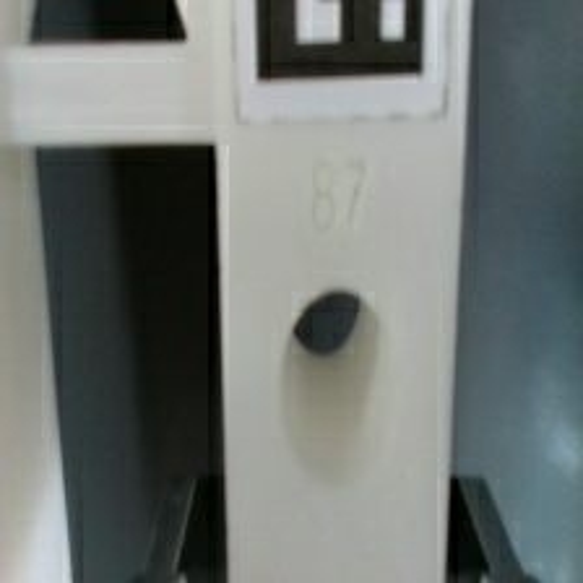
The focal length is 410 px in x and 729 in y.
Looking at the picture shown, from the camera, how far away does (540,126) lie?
10.5 cm

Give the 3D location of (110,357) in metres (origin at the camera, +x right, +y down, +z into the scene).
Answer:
(-0.052, 0.011, 0.116)

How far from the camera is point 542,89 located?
0.341 ft

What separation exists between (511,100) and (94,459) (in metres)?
0.127

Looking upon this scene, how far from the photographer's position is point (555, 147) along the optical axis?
10.6 cm

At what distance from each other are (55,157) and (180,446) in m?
0.055

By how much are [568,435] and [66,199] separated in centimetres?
14.5

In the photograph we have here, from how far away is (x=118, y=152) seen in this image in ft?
0.354

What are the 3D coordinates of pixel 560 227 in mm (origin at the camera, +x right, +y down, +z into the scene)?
(70, -9, 109)

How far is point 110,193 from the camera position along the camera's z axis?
11.0 centimetres

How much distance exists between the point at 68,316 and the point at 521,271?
12.4 cm

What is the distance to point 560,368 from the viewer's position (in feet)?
0.379

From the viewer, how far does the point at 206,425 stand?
11.9 cm

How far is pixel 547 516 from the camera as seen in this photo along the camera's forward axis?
122 mm

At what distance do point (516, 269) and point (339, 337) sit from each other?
0.048 metres

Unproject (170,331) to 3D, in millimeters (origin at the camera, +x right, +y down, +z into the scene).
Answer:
(-35, 7, 115)

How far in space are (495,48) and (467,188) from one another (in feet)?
0.066

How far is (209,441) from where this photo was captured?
12.0 centimetres
